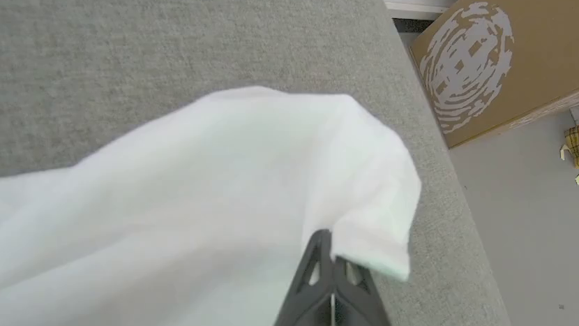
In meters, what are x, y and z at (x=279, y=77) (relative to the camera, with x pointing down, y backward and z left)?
(-0.035, -0.147, 0.004)

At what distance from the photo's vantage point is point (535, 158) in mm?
793

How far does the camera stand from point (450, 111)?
0.66 m

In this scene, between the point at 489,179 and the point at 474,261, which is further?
the point at 489,179

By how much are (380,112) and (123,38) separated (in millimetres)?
109

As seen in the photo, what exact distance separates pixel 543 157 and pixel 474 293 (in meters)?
0.86

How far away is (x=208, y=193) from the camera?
12.8 centimetres

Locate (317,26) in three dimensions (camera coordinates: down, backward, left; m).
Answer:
(-0.065, -0.170, -0.014)

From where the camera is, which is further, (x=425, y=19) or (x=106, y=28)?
(x=425, y=19)

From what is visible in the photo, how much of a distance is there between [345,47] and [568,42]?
0.50m

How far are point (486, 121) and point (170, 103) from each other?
62.3 cm

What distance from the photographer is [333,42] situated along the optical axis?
170 mm

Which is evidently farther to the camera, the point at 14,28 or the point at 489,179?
the point at 489,179

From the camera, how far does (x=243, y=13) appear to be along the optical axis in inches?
5.99

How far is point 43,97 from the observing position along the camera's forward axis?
0.356 ft

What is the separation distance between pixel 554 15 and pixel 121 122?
616 mm

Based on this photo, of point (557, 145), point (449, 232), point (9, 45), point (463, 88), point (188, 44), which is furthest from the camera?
point (557, 145)

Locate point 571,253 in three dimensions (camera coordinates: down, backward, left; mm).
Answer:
(212, -728, -674)

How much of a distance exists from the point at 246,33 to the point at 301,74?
0.089 feet

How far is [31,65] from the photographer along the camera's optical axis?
11.0cm

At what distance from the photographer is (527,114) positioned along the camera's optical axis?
0.54 m

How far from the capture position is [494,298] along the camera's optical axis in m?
0.16

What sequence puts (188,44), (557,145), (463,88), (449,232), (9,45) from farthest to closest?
(557,145), (463,88), (449,232), (188,44), (9,45)
